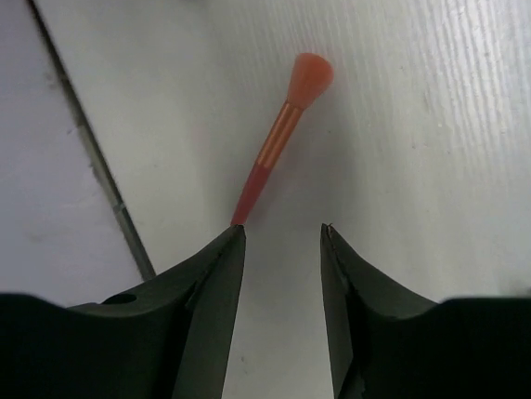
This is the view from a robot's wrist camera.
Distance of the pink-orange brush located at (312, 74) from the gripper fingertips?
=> About 3.7 in
